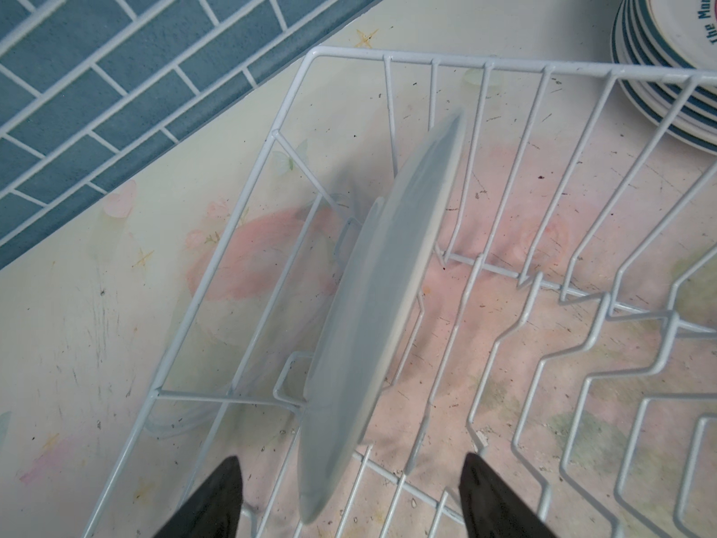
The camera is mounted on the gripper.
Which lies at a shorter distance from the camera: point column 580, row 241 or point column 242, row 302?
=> point column 580, row 241
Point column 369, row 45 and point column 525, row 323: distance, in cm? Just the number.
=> 30.4
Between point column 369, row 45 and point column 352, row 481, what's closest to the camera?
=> point column 352, row 481
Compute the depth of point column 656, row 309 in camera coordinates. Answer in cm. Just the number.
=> 20.1
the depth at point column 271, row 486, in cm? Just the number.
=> 22.3
